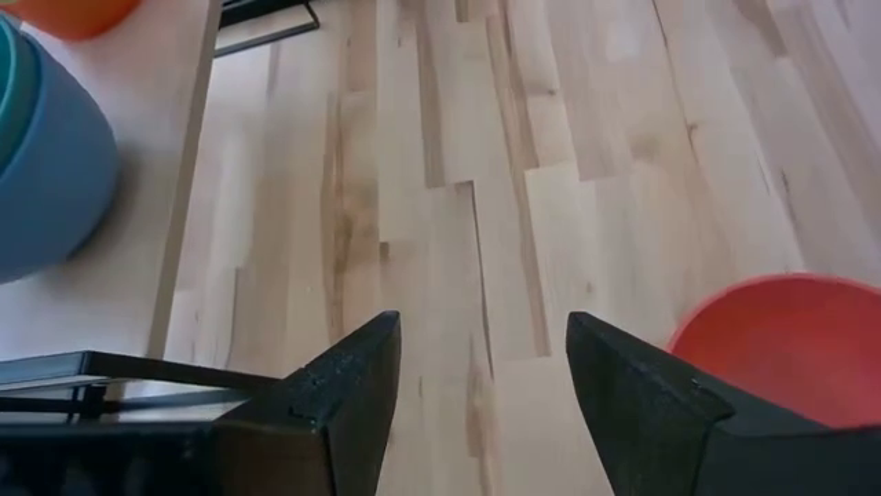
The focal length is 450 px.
### How far is the blue bowl located at 41,166 from my fingertips?
A. 46.8 centimetres
B. 168.7 centimetres
C. 88.8 centimetres
D. 24.6 centimetres
D. 24.6 centimetres

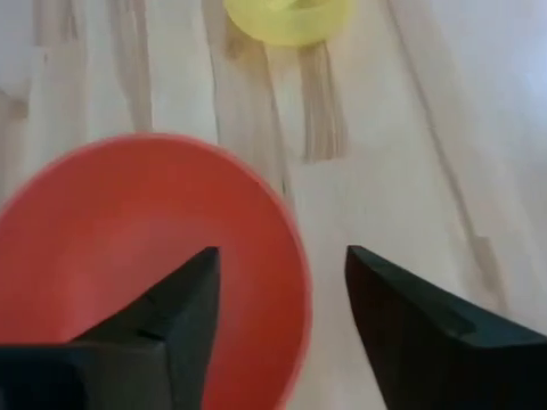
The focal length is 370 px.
### How far is the red bowl located at 111,262 from my fingertips?
A. 13.8 centimetres
B. 27.6 centimetres
A. 13.8 centimetres

